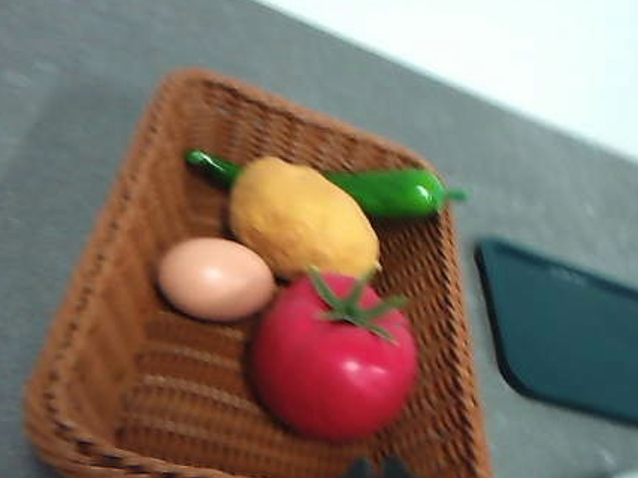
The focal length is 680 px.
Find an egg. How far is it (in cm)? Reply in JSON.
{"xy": [215, 277], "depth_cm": 34.3}
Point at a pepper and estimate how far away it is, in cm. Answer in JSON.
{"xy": [389, 188], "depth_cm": 43.3}
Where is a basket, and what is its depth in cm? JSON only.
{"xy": [96, 405], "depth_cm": 28.7}
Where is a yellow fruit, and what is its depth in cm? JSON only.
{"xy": [304, 220], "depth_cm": 37.4}
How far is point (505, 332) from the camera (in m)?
0.484
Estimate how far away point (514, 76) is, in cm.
74.7
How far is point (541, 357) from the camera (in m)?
0.484
